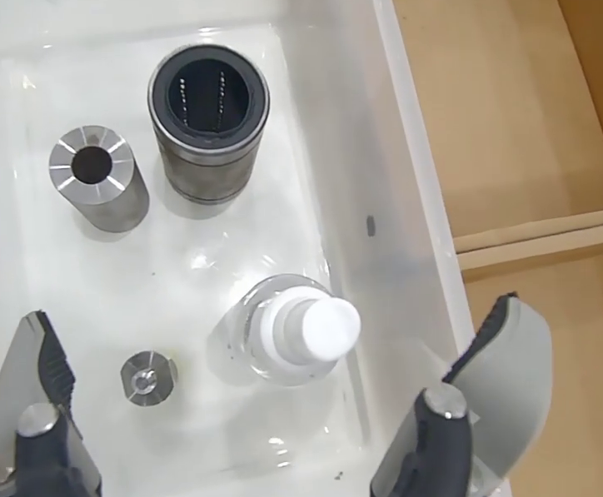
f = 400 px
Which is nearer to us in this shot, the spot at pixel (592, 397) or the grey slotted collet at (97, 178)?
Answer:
The grey slotted collet at (97, 178) is nearer the lens.
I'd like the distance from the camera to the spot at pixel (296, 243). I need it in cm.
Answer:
Around 24.0 cm.
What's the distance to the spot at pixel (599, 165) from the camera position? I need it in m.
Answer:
About 0.295 m.
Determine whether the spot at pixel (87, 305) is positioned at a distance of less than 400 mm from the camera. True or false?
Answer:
true
